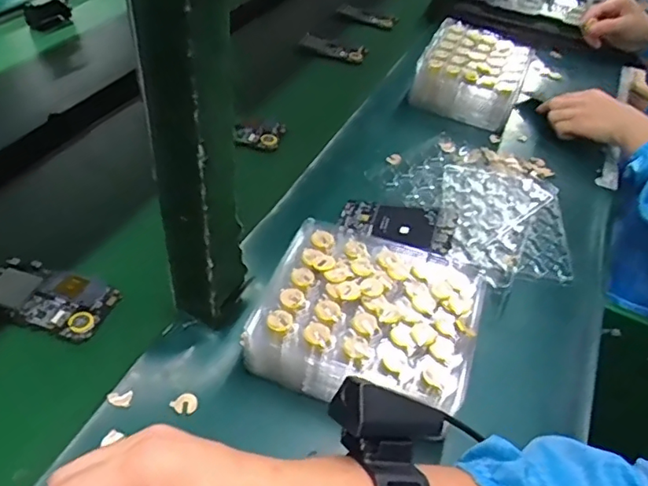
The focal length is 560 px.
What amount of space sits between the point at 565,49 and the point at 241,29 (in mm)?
791

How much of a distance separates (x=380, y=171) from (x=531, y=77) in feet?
1.42

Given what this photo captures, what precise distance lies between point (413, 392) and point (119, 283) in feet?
1.02

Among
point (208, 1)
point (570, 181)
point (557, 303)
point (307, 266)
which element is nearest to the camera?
point (208, 1)

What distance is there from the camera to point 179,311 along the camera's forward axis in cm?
48.5

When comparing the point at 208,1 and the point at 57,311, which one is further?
the point at 57,311

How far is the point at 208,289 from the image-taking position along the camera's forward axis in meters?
0.45

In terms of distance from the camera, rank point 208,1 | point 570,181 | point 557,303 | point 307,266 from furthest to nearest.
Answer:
point 570,181, point 557,303, point 307,266, point 208,1

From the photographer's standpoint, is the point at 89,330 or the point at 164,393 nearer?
the point at 164,393

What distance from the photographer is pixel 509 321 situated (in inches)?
21.23

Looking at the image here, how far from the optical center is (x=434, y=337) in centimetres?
43.9

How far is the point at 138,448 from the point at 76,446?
16.7 cm

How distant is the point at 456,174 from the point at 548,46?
1.516 feet

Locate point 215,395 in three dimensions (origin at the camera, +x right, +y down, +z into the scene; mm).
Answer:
(-88, 124, 452)

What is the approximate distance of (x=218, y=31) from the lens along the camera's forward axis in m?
0.33

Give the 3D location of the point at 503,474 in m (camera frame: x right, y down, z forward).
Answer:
(0.109, 0.140, 0.336)

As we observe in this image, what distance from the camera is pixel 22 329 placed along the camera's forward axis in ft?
1.62

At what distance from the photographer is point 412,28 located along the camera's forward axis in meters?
1.07

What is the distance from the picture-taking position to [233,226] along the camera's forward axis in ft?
1.45

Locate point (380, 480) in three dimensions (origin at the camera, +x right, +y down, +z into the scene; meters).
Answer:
(0.031, 0.131, 0.307)

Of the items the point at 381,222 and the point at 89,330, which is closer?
the point at 89,330

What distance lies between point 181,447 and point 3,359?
28.0 cm

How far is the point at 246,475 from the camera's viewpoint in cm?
29.5
